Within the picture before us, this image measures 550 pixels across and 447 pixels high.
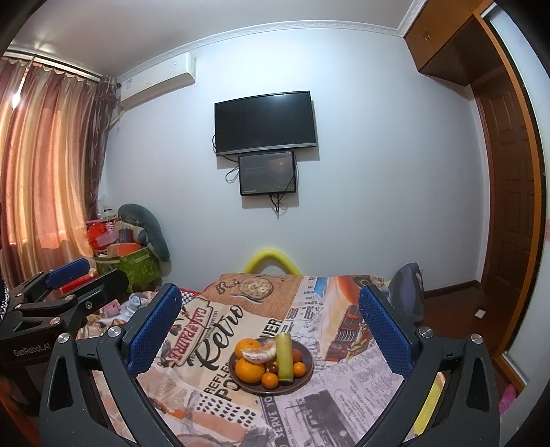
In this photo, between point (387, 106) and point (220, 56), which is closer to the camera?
point (387, 106)

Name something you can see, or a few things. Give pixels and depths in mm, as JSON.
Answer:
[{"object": "peeled tangerine", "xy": [259, 354], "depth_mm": 382}, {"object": "dark bag", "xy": [409, 292], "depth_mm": 1211}, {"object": "retro newspaper-print cloth", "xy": [343, 395], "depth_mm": 307}, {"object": "dark brown plate", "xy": [304, 378], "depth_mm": 360}]

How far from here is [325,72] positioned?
4.255 ft

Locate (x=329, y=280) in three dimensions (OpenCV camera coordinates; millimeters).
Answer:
(235, 202, 779)

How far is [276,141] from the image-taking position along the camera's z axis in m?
1.382

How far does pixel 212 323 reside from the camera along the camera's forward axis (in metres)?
0.599

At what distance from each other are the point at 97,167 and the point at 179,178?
0.979 metres

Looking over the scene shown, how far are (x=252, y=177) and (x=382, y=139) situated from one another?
101.7 centimetres

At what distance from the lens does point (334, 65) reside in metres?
1.272

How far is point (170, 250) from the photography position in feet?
5.581

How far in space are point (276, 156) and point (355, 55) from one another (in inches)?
46.12

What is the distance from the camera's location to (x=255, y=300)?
0.721 metres

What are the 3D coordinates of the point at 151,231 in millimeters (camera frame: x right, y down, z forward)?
(-954, 34, 1552)

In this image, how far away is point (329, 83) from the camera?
1.312 meters

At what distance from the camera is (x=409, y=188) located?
1351 millimetres

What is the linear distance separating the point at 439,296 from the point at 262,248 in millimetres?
1716

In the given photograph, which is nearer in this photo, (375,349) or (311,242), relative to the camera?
(375,349)

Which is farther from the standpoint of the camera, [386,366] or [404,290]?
[404,290]
